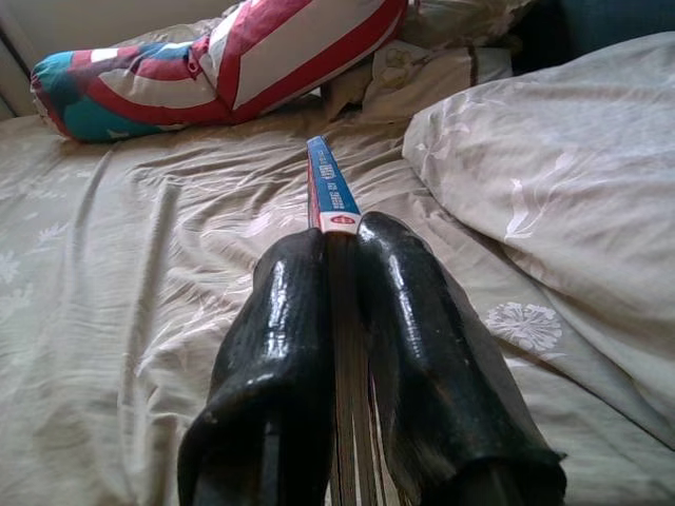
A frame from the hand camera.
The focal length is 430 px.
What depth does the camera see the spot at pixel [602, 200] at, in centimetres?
33.9 cm
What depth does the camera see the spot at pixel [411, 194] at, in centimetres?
59.2 cm
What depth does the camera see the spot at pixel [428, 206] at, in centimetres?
55.9 cm
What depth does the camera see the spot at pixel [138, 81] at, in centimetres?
92.1 cm
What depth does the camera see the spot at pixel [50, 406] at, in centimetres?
39.3 cm
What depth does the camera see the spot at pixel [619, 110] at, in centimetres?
43.9 cm
